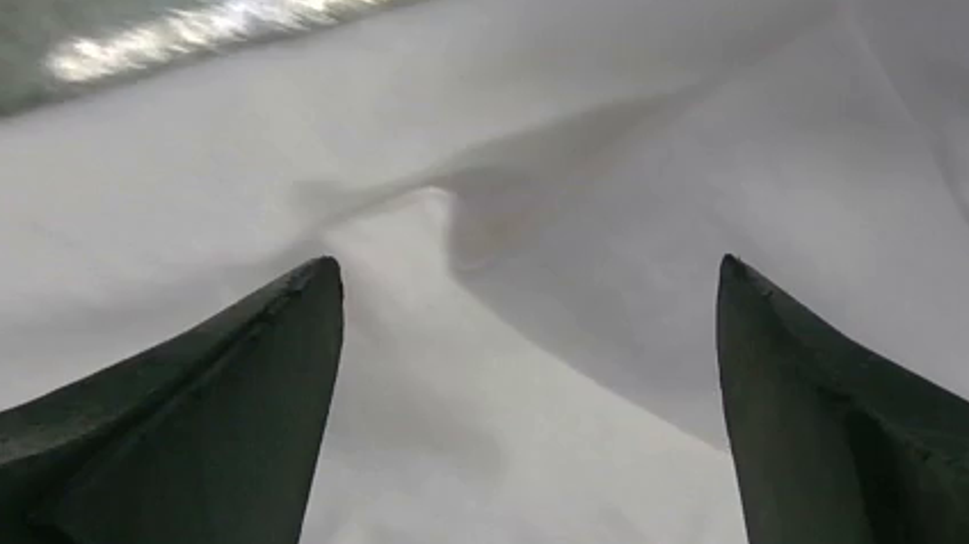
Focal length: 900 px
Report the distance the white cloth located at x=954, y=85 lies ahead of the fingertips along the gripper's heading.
5.2 centimeters

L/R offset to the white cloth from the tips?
right 8.7 centimeters

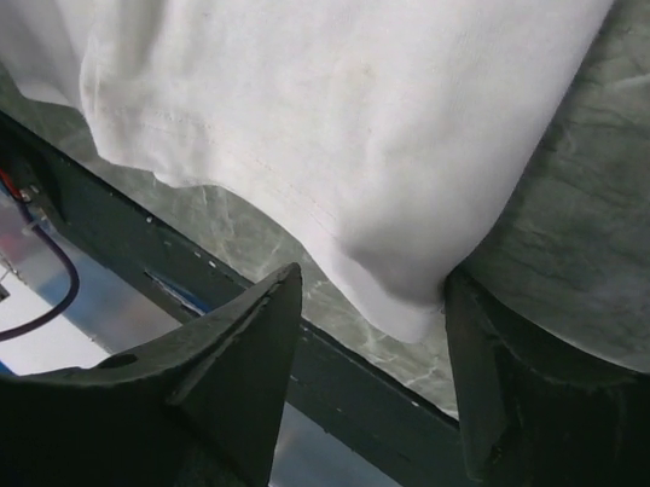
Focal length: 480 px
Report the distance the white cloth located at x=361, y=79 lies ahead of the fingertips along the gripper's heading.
1.9 centimeters

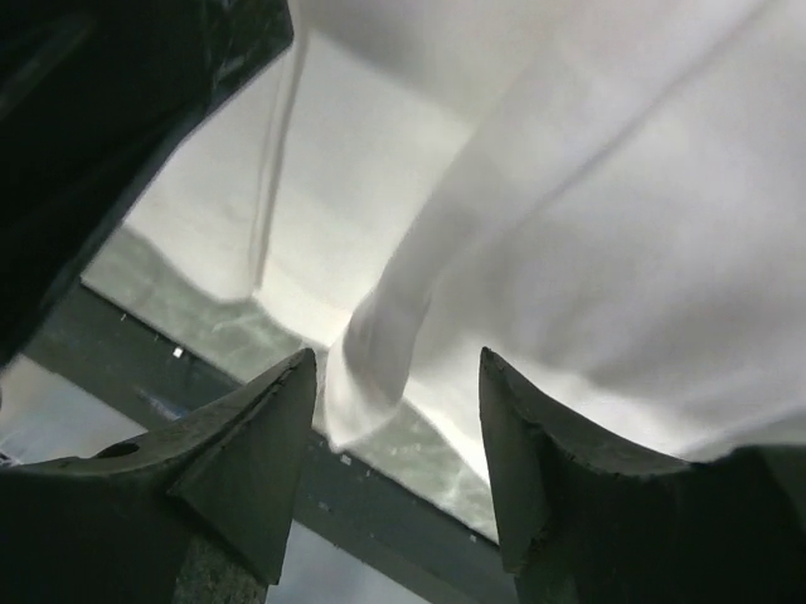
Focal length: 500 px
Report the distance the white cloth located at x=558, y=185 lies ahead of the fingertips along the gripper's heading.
1.7 centimeters

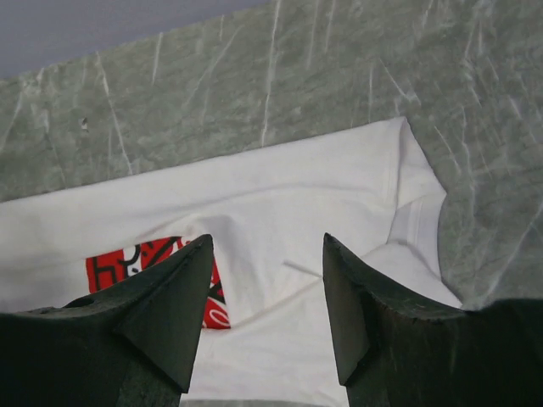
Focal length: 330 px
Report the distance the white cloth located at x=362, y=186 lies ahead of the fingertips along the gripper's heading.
16.0 centimeters

